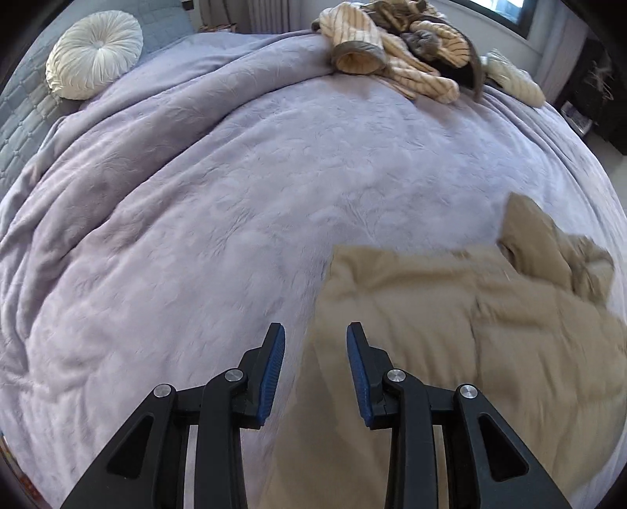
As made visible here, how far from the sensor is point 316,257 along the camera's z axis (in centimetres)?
21.4

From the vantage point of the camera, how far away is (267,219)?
0.23 meters

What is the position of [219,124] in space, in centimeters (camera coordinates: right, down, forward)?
(-14.3, -21.5, 29.9)

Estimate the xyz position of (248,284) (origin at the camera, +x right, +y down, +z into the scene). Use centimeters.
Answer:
(-5.7, 1.4, 20.6)

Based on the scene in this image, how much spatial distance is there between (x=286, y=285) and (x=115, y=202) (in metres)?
0.27

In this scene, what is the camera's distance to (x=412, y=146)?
28.0cm

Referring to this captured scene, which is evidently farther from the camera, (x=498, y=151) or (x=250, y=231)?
(x=498, y=151)

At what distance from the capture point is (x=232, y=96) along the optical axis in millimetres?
293

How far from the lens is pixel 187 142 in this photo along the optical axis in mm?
282

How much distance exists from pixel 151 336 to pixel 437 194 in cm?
33.1

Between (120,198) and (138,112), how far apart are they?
0.752ft

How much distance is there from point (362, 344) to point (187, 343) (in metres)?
0.16

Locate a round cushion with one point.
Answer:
[94, 53]

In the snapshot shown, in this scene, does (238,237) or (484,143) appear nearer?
(238,237)

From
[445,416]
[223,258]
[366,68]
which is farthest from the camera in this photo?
[366,68]

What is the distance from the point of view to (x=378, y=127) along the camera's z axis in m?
0.30

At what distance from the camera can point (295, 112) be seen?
31.2cm

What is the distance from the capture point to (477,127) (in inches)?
12.58
